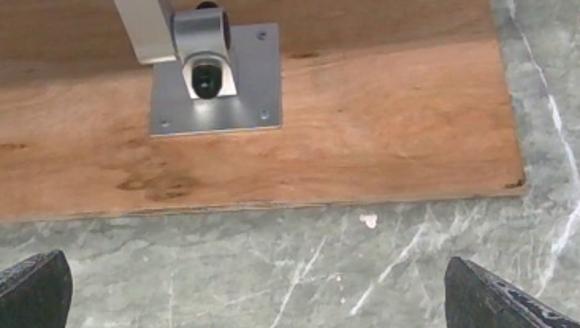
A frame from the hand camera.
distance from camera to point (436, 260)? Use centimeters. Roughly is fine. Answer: 46 centimeters
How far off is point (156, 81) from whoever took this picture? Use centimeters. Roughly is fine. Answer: 54 centimeters
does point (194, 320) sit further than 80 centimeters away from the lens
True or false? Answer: false
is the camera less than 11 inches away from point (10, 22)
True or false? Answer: false
